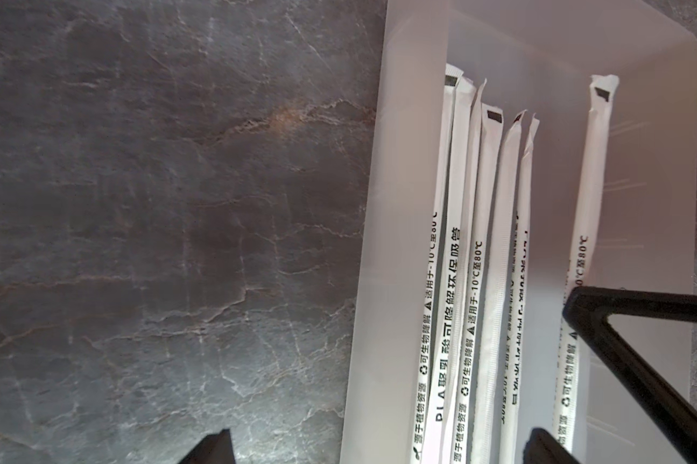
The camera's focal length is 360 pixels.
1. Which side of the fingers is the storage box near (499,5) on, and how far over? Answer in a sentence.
The horizontal offset in the image from the tool tip to the storage box near (499,5) is 67 mm right.
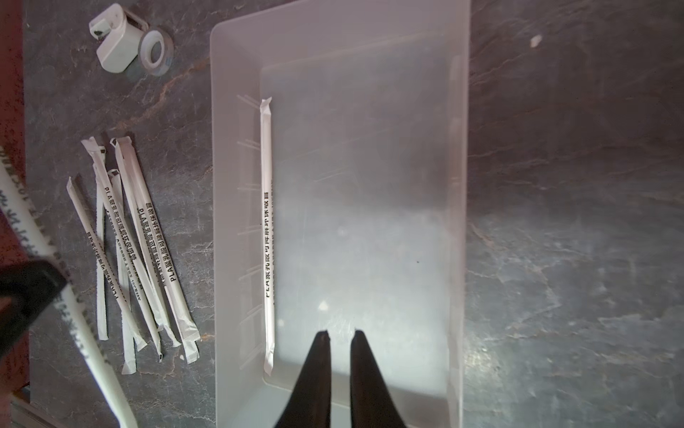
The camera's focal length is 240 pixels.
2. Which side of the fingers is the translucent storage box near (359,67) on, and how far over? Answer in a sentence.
The horizontal offset in the image from the tool tip to the translucent storage box near (359,67) is 16 mm right.
